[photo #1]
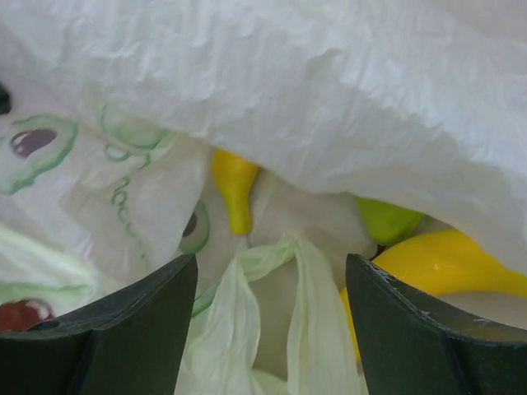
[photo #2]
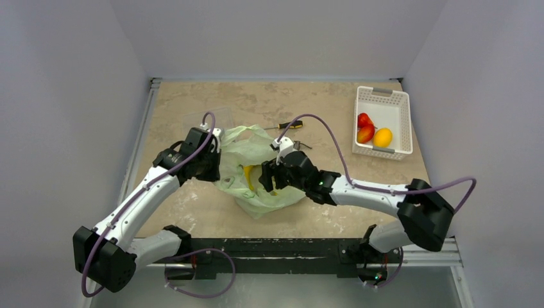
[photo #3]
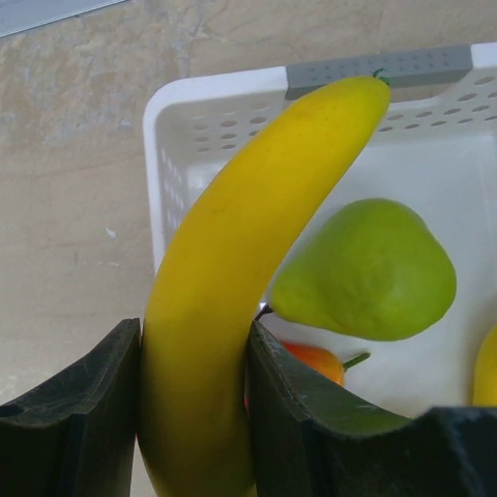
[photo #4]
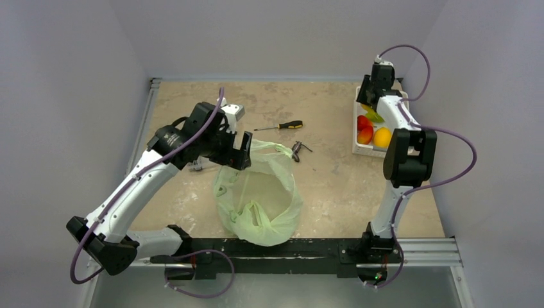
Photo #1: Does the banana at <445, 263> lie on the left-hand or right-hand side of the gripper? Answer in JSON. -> {"answer": "right"}
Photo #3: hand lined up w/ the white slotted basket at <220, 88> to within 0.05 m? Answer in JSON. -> {"answer": true}
